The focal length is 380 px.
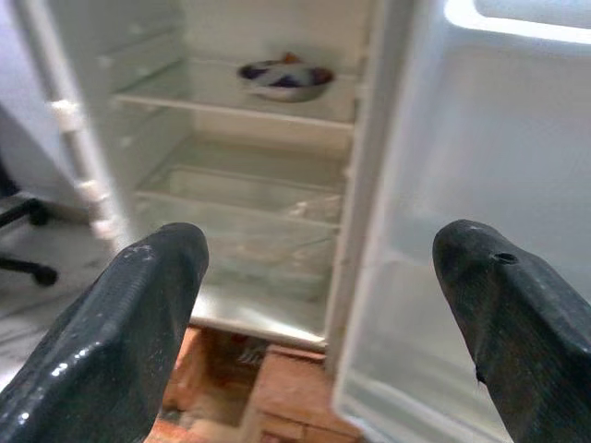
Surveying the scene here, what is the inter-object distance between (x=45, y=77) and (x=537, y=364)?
570 millimetres

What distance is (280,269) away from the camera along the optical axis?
2.448 ft

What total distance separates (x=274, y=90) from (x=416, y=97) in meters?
0.313

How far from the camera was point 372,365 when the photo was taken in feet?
1.500

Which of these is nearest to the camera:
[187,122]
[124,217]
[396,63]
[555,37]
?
[555,37]

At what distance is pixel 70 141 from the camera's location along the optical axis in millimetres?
514

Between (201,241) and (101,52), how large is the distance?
548 mm

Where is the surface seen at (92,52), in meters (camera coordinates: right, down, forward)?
(-0.281, -0.232, 0.507)

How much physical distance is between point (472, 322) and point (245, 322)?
0.681m

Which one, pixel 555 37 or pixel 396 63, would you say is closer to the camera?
pixel 555 37

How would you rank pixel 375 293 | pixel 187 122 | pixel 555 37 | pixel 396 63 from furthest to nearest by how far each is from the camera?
pixel 187 122 > pixel 375 293 > pixel 396 63 > pixel 555 37

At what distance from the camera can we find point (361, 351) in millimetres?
459

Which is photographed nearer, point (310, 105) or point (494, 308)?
point (494, 308)

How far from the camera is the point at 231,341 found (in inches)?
36.35

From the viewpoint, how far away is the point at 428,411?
438 mm

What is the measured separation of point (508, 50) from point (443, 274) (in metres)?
0.179

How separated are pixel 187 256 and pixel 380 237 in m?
0.303

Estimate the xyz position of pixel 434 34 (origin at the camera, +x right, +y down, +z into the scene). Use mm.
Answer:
(87, -120, 238)

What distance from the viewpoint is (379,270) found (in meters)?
0.385

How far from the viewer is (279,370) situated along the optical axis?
27.70 inches

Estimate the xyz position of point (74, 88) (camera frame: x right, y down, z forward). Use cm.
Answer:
(-29.4, -17.6, 48.7)

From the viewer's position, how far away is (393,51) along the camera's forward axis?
31.6 centimetres
